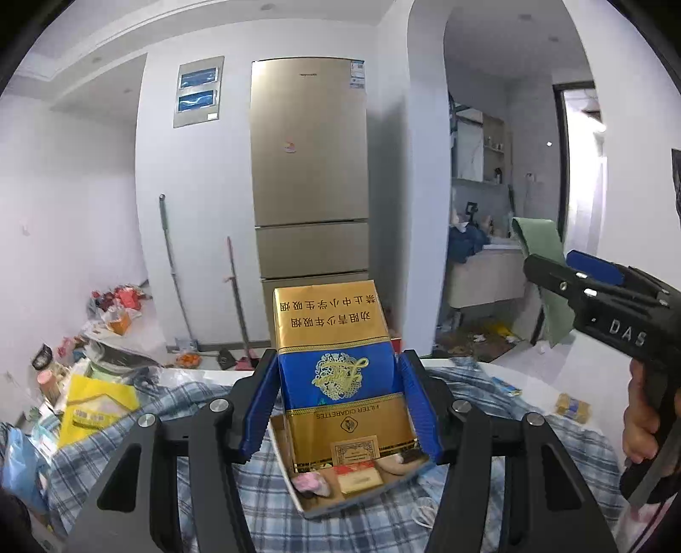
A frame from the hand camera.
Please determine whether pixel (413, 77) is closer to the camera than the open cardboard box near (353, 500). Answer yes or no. no
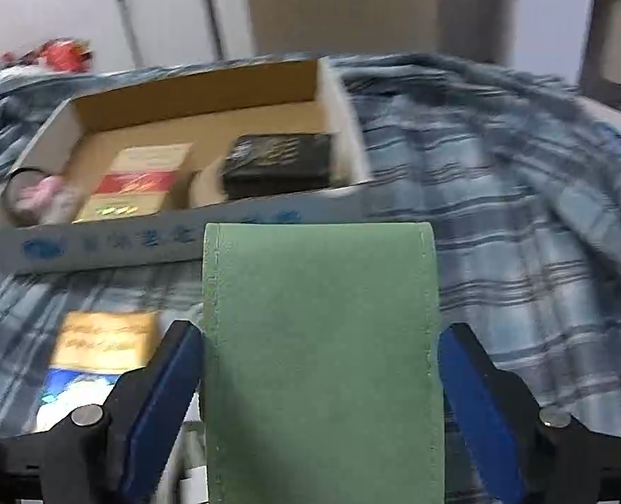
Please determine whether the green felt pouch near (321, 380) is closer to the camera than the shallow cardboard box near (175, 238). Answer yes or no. yes
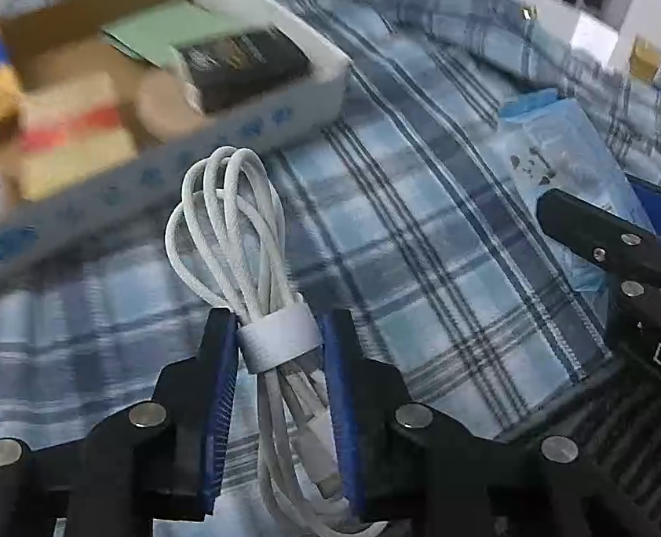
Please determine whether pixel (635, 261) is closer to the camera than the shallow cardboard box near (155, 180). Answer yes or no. yes
